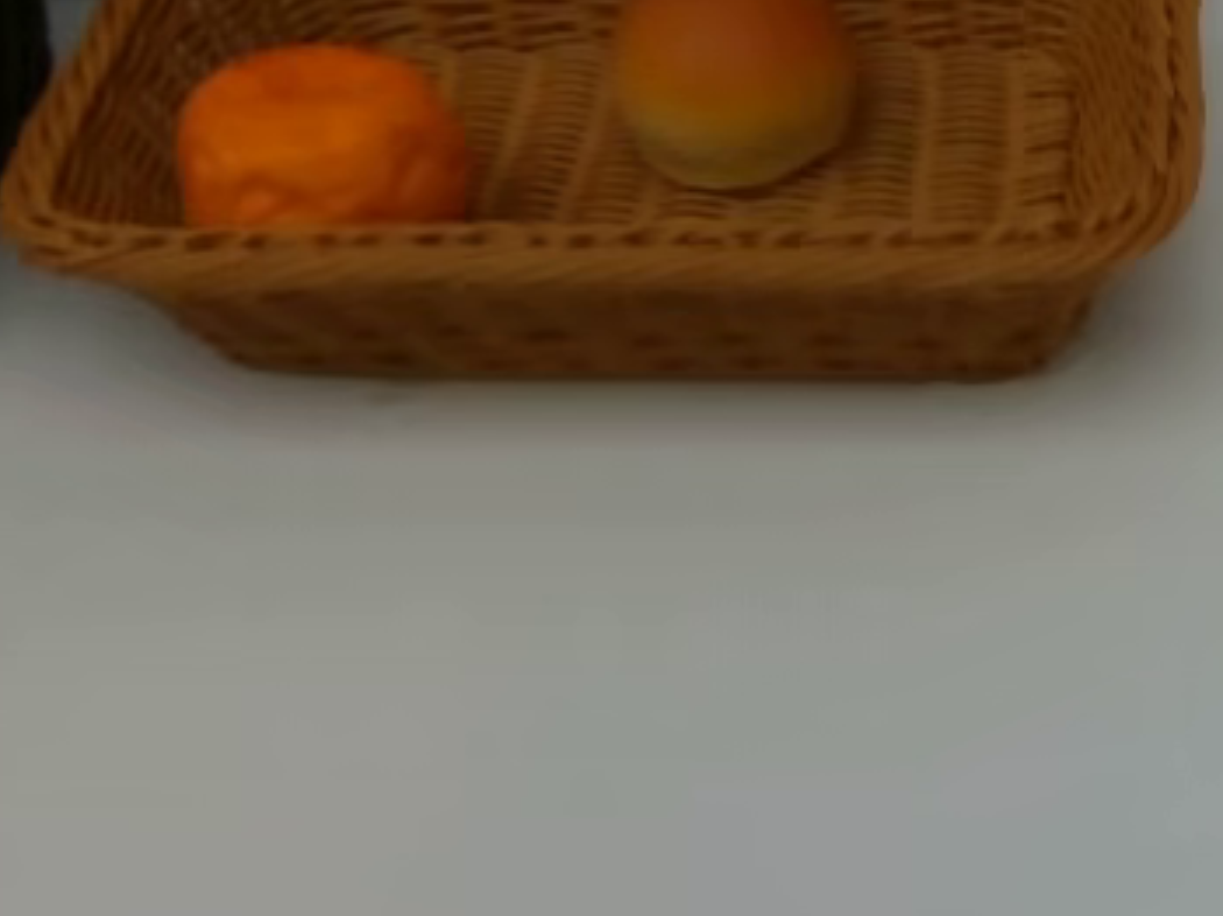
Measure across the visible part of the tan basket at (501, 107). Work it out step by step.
True size ≈ 28.9 cm
Endpoints: (35, 116), (1198, 96)
Size in the image = √((1198 - 35)² + (116 - 96)²) = 1163 px
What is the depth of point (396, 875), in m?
0.450
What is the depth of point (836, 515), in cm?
51.4
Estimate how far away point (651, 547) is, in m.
0.511
